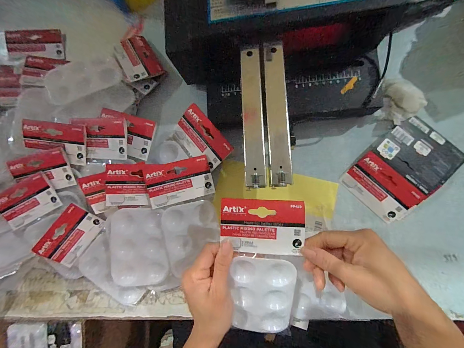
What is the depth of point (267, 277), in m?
0.247
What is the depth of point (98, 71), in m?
0.344
